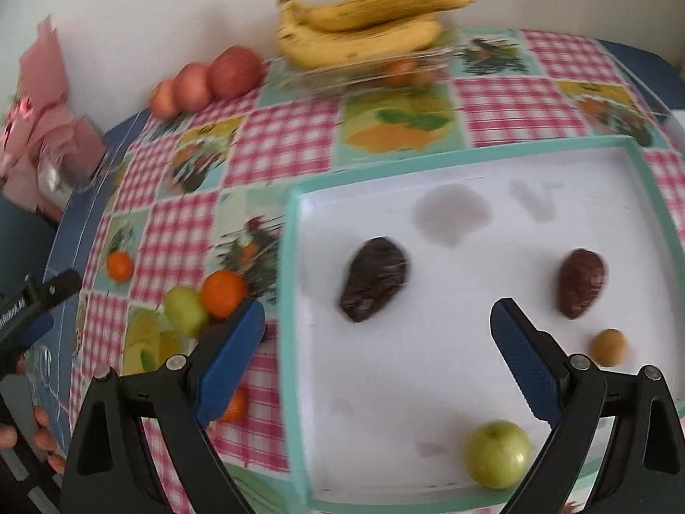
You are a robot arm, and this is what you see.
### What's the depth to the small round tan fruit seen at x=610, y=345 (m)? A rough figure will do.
Depth: 0.12 m.

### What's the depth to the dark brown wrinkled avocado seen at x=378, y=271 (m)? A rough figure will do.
Depth: 0.17 m.

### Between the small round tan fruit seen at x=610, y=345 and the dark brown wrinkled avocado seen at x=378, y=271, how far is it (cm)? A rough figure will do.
15 cm

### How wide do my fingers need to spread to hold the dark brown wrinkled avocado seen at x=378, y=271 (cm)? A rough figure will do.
3 cm, roughly.

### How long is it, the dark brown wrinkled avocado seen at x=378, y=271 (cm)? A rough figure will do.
I'd put the dark brown wrinkled avocado seen at x=378, y=271 at 5 cm.

